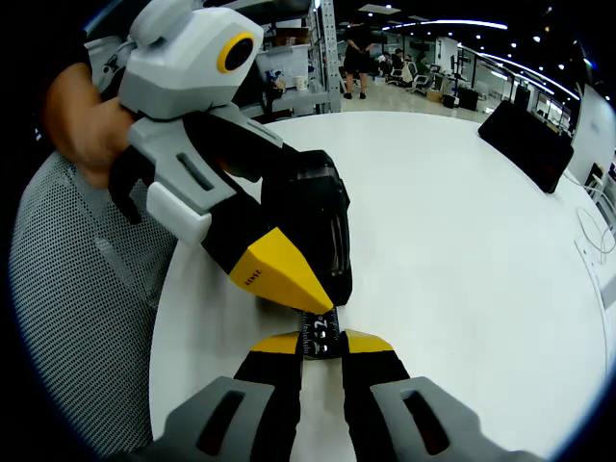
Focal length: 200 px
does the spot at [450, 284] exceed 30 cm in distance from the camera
no
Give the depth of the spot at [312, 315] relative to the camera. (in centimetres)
around 11.6 cm
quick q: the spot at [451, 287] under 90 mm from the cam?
no
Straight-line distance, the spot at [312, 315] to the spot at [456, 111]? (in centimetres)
around 473.2 cm
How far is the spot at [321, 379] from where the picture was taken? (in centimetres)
around 10.5 cm
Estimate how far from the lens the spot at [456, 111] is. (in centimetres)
around 283.4 cm
